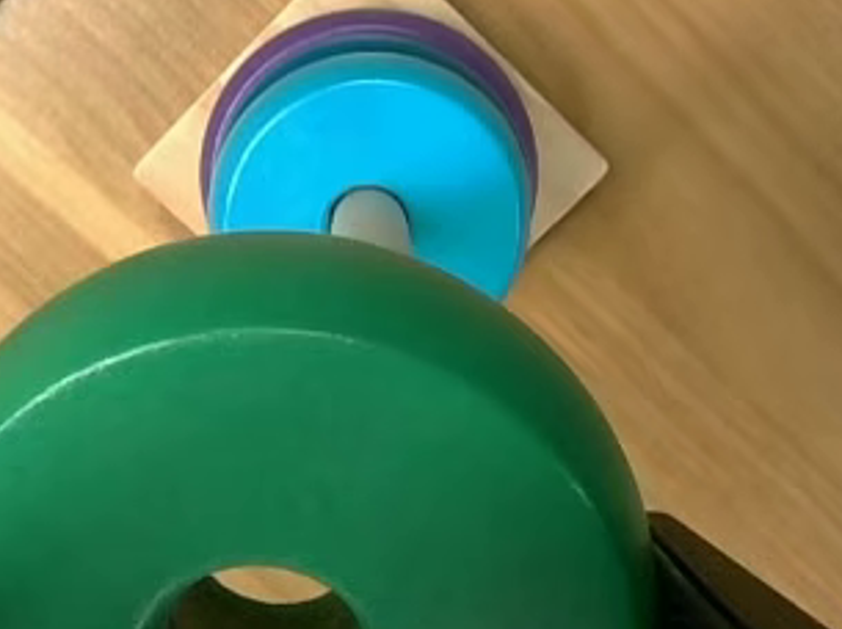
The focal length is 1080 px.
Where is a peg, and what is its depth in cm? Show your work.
Position in the image: (371, 216)
Edges: (335, 205), (409, 226)
Apparent size = √((409 − 335)² + (226 − 205)²) = 77 px
True size ≈ 1.5 cm
Distance from the camera = focal length × true size / apparent size = 1080 × 1.5 / 77 = 21.0 cm
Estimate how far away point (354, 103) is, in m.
0.20
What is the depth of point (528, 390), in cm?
8.2
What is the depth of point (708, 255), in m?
0.28
